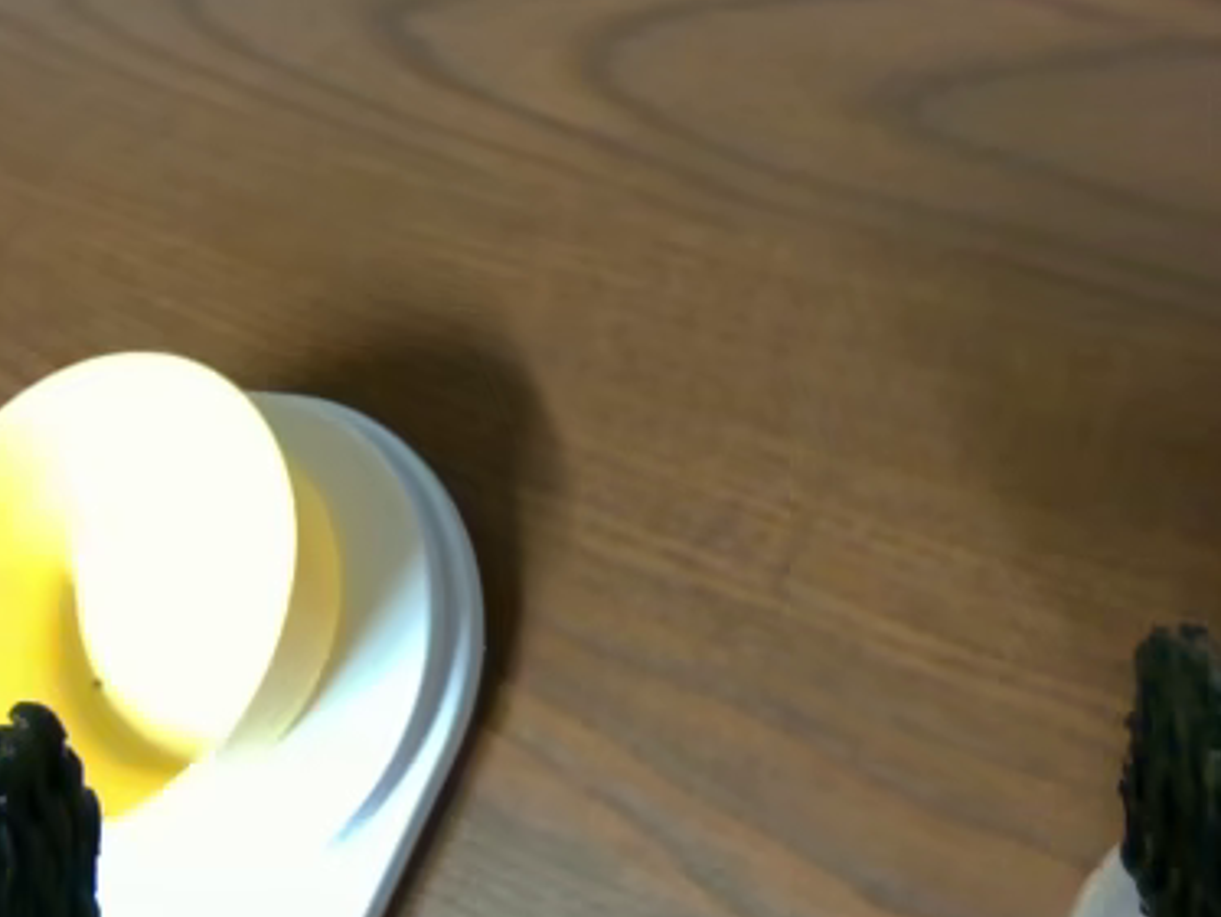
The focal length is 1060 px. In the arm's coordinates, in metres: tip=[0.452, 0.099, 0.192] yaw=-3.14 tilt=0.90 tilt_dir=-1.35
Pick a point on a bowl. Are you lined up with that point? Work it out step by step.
Bowl: pixel (112, 592)
Going straight down, the gripper lands at: (774, 867)
Gap right in the image ≈ -0.176 m
Gap up in the image ≈ 0.070 m
Image right, in the arm's axes = (cos(yaw), sin(yaw)) = (cos(-3.14), sin(-3.14)) = (-1.000, -0.002)
Image up, in the arm's axes = (-sin(yaw), cos(yaw)) = (0.002, -1.000)
Move = gap right · image right + gap up · image up = -0.176 · (-1.000, -0.002) + 0.070 · (0.002, -1.000) = (0.176, -0.070) m
Target = tip + move = (0.452, 0.099) + (0.176, -0.070) = (0.628, 0.029) m
Distance to move = √(0.176² + (-0.070)²) = 0.189 m
Lined up (within 0.02 m)? 0.189 ≥ 0.02, so no
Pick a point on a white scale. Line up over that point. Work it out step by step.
White scale: pixel (249, 866)
Going straight down, the gripper lands at: (774, 867)
Gap right in the image ≈ -0.130 m
Gap up in the image ≈ -0.001 m
Image right, in the arm's axes = (cos(yaw), sin(yaw)) = (cos(-3.14), sin(-3.14)) = (-1.000, -0.002)
Image up, in the arm's axes = (-sin(yaw), cos(yaw)) = (0.002, -1.000)
Move = gap right · image right + gap up · image up = -0.130 · (-1.000, -0.002) + (-0.001) · (0.002, -1.000) = (0.130, 0.001) m
Target = tip + move = (0.452, 0.099) + (0.130, 0.001) = (0.582, 0.100) m
Distance to move = √(0.130² + 0.001²) = 0.130 m
Already lined up (within 0.02 m)? 0.130 ≥ 0.02, so no
